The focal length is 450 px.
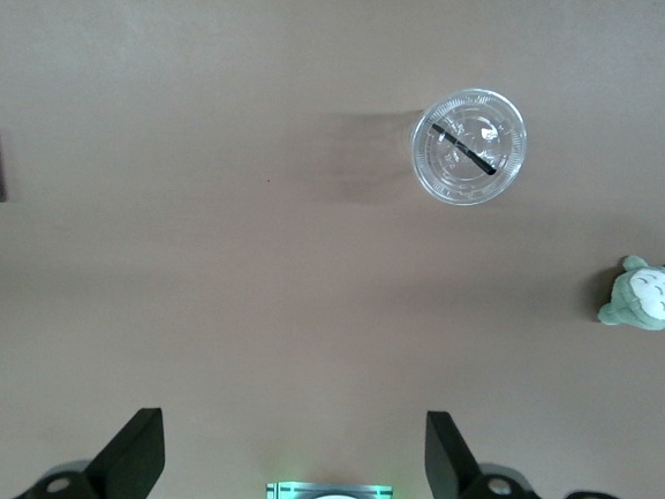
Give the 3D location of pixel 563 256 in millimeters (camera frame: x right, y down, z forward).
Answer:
(294, 9, 568)

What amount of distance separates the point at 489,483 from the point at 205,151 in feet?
1.592

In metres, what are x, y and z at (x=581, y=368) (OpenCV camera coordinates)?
(0.350, 0.167, 0.621)

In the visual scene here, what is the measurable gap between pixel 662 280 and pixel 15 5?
2.572 ft

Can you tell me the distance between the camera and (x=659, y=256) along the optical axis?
22.43 inches

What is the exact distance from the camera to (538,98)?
1.666 feet

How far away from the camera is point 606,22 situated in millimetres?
485

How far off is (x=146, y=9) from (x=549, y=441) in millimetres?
777

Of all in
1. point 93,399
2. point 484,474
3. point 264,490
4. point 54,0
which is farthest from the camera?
point 264,490

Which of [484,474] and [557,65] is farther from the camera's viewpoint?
[557,65]

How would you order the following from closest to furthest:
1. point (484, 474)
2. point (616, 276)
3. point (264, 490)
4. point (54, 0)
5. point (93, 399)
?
point (484, 474) < point (54, 0) < point (616, 276) < point (93, 399) < point (264, 490)

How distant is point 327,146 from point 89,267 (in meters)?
0.339

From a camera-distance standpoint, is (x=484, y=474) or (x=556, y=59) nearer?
(x=484, y=474)

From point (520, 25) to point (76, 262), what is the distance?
1.942ft

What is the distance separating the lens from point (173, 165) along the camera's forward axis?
524mm

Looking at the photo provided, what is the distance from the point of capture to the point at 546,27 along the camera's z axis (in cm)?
48.5

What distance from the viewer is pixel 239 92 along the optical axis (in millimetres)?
500

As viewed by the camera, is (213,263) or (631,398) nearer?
(213,263)

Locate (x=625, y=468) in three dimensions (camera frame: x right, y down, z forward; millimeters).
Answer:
(452, 339, 679)

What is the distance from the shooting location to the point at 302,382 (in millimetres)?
621

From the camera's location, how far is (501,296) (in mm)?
585

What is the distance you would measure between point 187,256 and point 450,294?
34.1cm

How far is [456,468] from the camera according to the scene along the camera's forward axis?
4.45 inches
